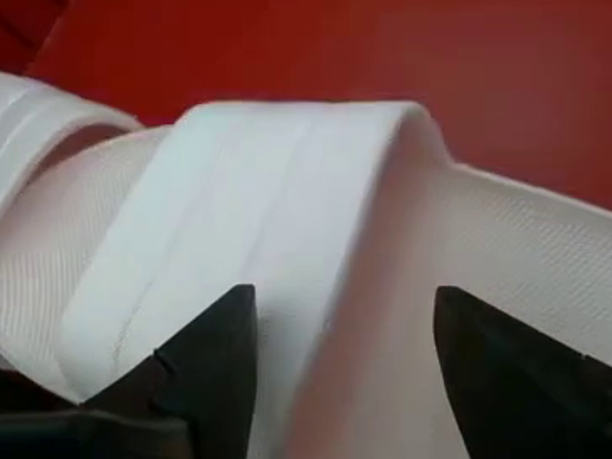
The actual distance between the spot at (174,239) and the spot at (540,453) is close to 4 in.
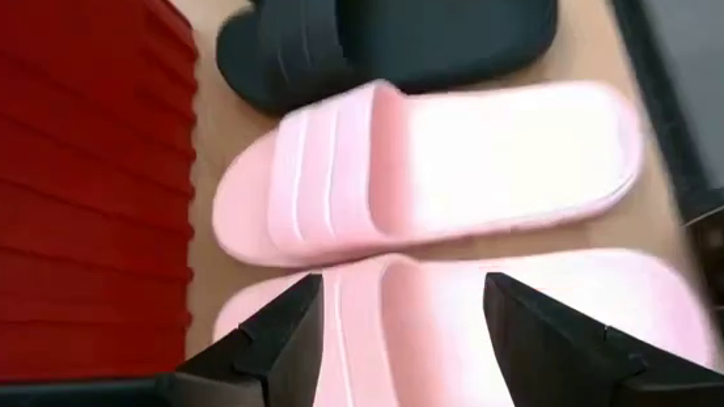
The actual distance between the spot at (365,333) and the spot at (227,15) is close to 13 in.
